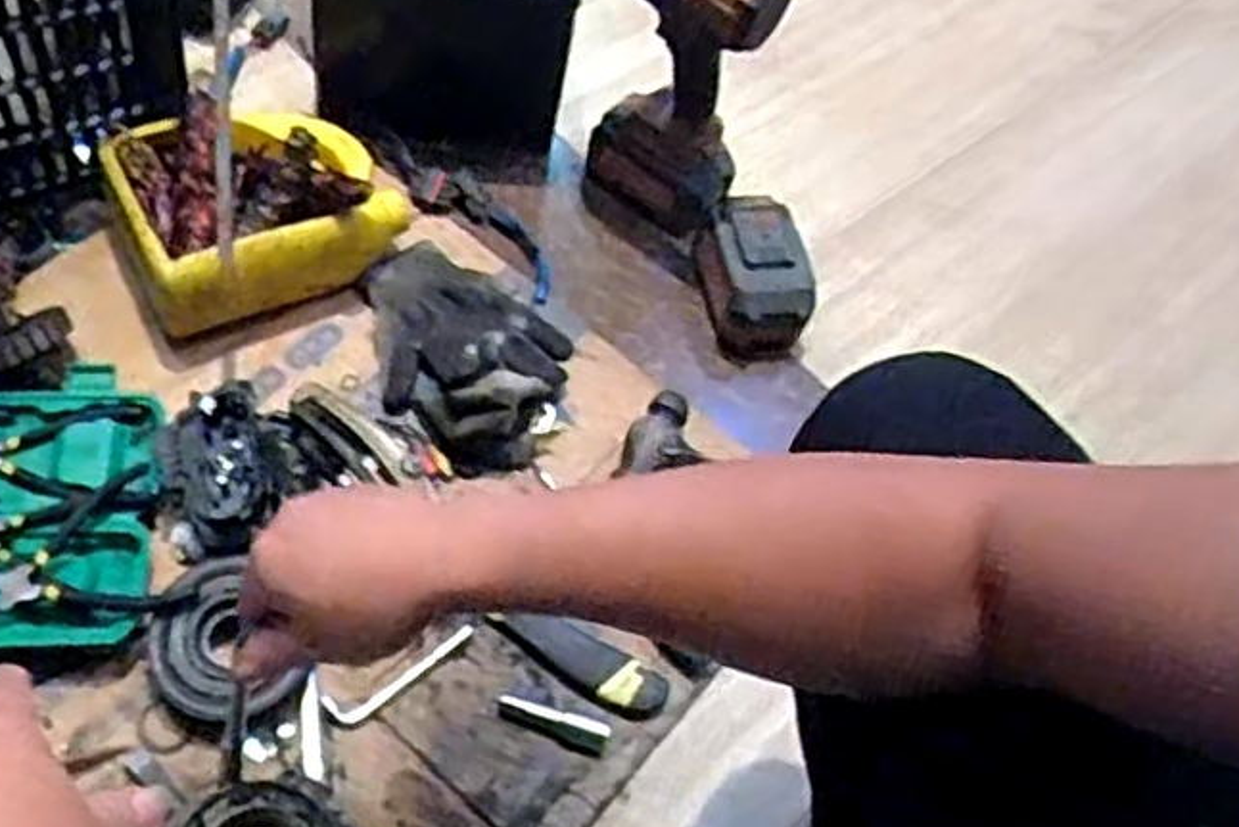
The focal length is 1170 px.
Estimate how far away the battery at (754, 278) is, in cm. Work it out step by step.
Opposite edges: (754, 195), (754, 361)
Real size: about 14.9 cm
Size in pixels = 361 - 195 = 166 px
Depth = focal length * real size / size in pixels = 1170 * 14.9 / 166 = 105.0 cm
